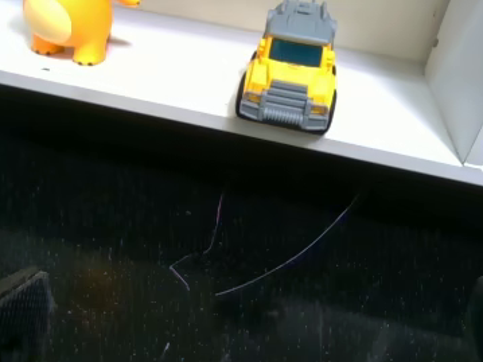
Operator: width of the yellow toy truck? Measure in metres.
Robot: 0.053 meters
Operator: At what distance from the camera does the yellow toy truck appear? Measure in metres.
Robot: 0.262 meters
